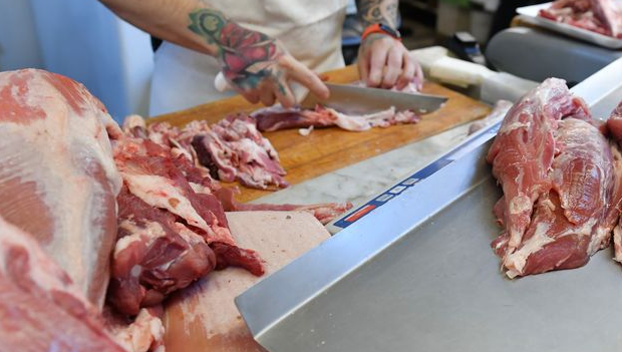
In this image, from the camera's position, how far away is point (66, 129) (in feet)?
4.06

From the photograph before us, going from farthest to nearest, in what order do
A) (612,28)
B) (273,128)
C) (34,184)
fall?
(612,28), (273,128), (34,184)

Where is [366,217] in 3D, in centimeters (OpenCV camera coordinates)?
(14, 10, 152)

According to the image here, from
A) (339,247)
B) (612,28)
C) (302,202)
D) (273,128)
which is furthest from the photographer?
(612,28)

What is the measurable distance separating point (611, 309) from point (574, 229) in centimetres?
23

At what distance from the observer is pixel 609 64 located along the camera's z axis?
8.54ft

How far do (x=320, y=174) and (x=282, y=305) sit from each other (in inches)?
35.2

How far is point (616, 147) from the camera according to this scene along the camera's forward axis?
1.79m

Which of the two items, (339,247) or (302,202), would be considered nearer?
(339,247)

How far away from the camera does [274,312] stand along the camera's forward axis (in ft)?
4.27

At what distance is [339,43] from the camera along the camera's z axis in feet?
10.6

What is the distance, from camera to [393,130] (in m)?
2.45

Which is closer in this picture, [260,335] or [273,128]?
[260,335]

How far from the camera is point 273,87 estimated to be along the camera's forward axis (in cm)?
229

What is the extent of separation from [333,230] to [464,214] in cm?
38

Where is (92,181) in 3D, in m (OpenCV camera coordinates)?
(-0.45, 0.01, 1.21)

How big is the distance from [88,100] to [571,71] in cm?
241

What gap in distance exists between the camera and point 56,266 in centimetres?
98

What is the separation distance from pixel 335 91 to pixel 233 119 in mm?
468

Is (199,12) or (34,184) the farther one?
(199,12)

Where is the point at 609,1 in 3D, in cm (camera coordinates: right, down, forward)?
(159, -93, 305)

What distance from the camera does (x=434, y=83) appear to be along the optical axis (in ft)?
9.57

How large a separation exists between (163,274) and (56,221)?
1.04 feet
